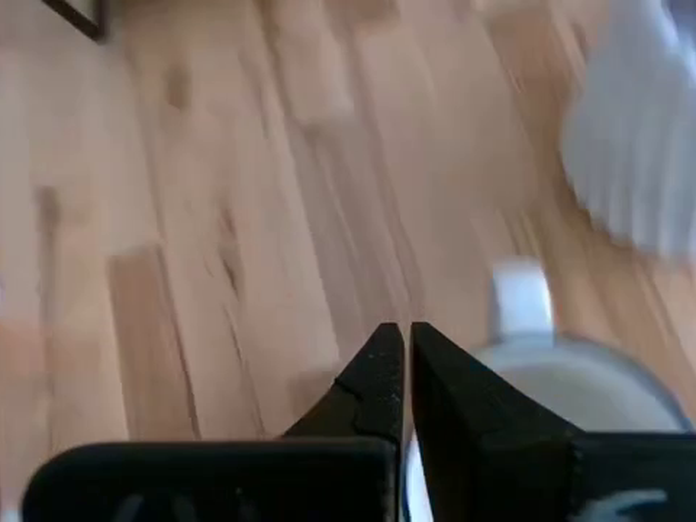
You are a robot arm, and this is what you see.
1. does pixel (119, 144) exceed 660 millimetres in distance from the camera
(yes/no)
no
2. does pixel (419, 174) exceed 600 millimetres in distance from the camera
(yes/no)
no
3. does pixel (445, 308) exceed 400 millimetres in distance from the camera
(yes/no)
no
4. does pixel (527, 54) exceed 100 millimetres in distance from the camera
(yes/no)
yes
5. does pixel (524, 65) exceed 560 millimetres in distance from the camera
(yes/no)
no
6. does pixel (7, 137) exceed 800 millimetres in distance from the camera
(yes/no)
no
